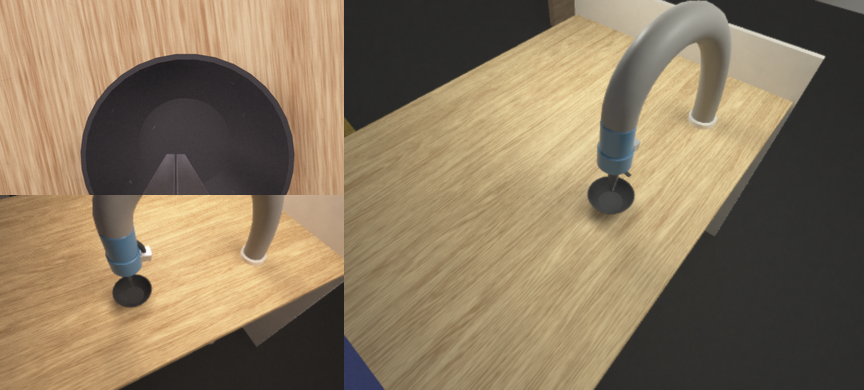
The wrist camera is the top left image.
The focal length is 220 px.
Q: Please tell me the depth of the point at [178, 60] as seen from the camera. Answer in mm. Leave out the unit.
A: 122
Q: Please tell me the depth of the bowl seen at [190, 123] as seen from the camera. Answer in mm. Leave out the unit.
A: 157
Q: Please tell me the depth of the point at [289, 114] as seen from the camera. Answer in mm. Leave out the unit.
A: 158
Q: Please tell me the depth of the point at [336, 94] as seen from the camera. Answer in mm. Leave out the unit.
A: 155
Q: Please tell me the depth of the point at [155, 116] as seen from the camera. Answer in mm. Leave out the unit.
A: 158
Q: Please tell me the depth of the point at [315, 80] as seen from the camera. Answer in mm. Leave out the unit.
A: 154
